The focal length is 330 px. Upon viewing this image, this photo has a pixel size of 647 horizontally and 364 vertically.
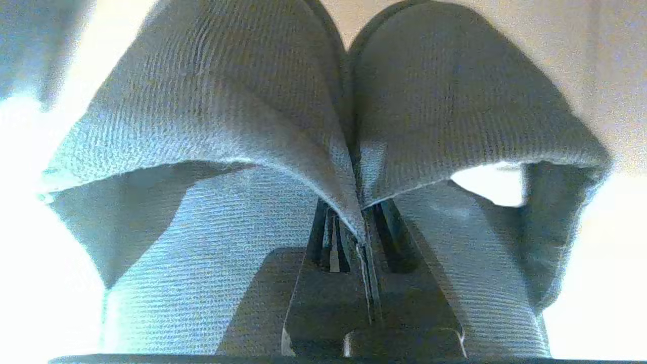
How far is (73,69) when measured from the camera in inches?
10.77

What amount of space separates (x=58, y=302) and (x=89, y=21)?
28.2 centimetres

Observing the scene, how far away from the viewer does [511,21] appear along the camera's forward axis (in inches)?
9.89

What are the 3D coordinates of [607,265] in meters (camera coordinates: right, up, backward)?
(0.264, -0.077, -0.301)

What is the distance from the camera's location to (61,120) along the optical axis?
0.274 meters

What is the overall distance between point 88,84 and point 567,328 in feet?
1.584

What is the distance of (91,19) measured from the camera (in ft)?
0.896

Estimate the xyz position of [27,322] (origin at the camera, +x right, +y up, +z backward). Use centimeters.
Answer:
(-31.3, -14.6, -33.8)

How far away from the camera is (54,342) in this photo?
0.334 metres

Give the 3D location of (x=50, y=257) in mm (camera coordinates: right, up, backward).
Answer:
(-292, -78, -342)

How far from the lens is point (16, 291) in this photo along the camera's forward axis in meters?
0.341

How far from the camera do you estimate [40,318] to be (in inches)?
13.28

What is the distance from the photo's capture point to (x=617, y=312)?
30.0 centimetres

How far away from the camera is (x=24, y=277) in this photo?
0.342m
